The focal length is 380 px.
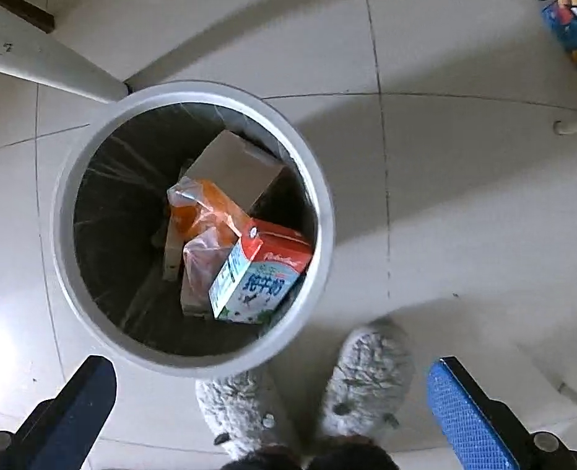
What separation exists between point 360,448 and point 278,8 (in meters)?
0.664

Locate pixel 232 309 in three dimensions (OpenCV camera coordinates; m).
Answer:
(-0.046, 0.062, 0.309)

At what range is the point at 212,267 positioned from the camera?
0.327m

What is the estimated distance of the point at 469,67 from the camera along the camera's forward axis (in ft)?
1.691

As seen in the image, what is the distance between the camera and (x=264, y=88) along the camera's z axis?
0.540 m

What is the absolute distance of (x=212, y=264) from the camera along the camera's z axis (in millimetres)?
326

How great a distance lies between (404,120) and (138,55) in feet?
1.434

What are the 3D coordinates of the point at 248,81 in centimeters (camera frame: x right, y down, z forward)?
(-5.8, -23.2, 54.1)

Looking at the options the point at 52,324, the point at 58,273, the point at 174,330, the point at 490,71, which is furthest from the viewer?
the point at 52,324

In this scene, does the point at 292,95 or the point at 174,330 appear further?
the point at 292,95

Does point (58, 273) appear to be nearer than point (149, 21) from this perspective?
Yes

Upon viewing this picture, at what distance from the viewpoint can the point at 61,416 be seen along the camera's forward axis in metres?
0.075

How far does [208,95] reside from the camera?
289mm

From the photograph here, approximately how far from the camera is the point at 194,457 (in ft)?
1.990

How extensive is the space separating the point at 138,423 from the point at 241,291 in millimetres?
495

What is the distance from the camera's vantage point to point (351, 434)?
19.01 inches

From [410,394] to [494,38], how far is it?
61.2 centimetres

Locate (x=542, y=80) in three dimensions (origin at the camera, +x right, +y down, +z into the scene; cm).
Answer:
(43.5, -26.8, 50.6)

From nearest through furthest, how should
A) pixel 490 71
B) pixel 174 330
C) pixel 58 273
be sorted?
pixel 58 273 → pixel 174 330 → pixel 490 71

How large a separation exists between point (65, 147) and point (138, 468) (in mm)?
631

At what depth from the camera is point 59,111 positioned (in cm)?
56.3

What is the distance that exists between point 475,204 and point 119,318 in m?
0.510

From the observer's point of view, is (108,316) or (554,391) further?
(554,391)
